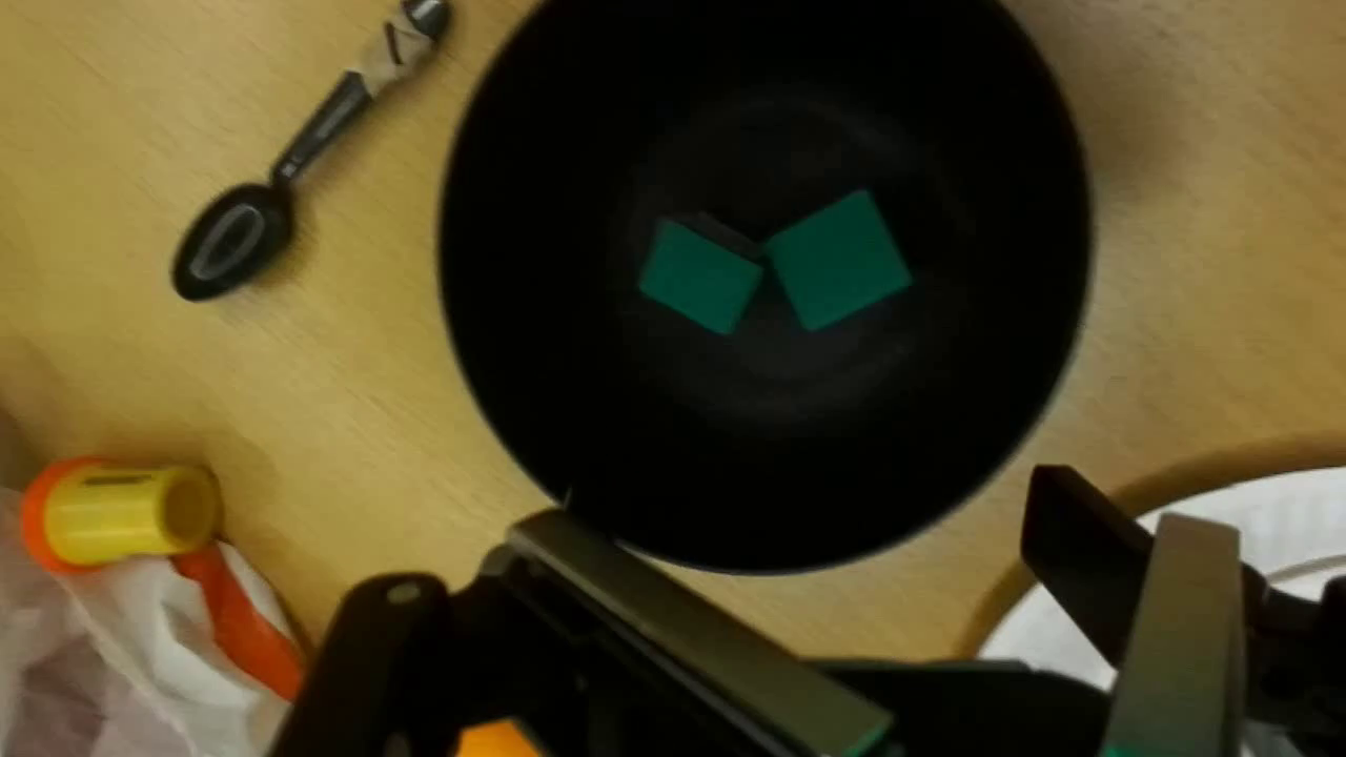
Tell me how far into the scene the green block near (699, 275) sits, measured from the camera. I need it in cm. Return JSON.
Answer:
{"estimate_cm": 23}
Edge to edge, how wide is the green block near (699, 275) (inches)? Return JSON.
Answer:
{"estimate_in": 1}
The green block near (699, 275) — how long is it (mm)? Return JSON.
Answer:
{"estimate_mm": 33}
